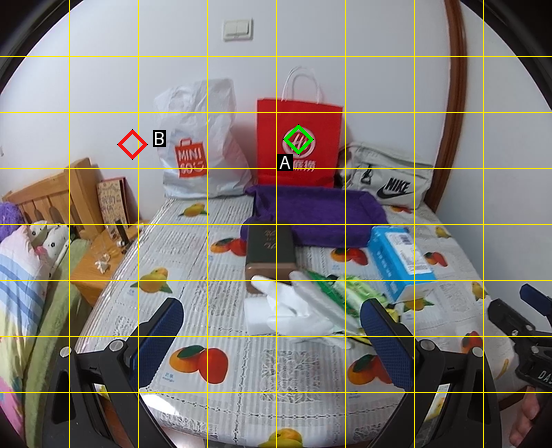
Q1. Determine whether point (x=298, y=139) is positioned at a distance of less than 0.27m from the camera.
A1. No

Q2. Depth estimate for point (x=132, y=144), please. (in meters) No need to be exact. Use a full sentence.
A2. Relative to the camera, point (x=132, y=144) sits at a depth of 0.61m.

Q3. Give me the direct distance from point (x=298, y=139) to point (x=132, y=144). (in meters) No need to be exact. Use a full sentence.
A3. The direct distance between point (x=298, y=139) and point (x=132, y=144) works out to 0.60m.

